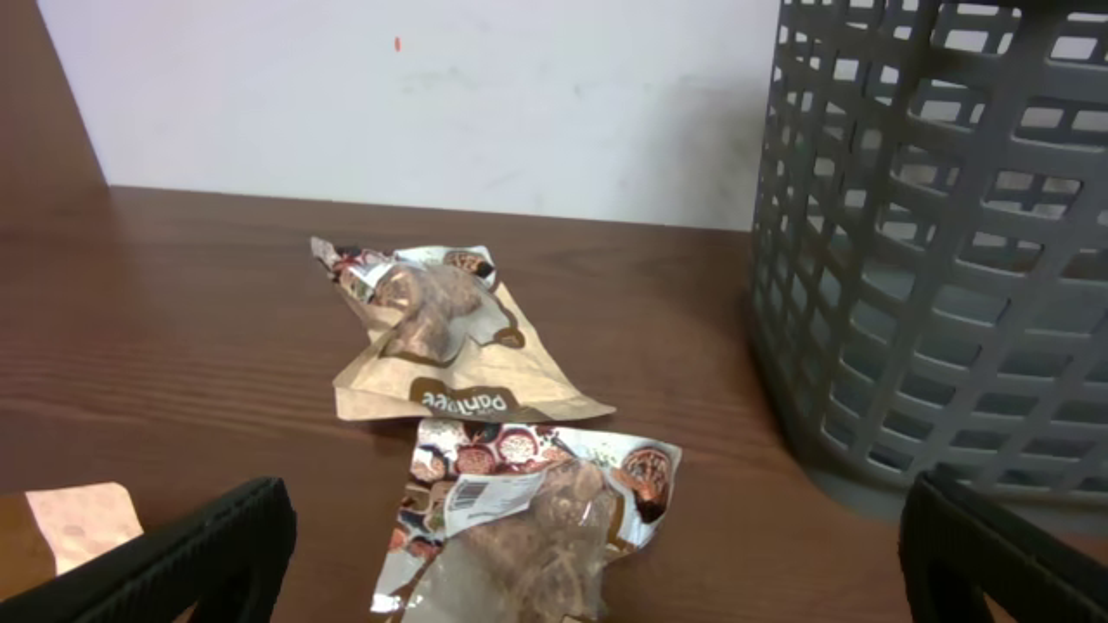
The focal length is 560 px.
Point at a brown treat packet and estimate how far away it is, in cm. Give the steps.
Pixel: (537, 500)
Opposite edges: (399, 520), (651, 536)
Size in the image = sqrt((651 - 399)^2 + (536 - 520)^2) = 253 px
Actual size ≈ 11.9 cm
Depth = focal length * actual size / size in the image = 560 * 11.9 / 253 = 26.3 cm
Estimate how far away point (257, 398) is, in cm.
35.4
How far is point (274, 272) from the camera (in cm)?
48.9
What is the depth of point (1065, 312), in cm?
20.2
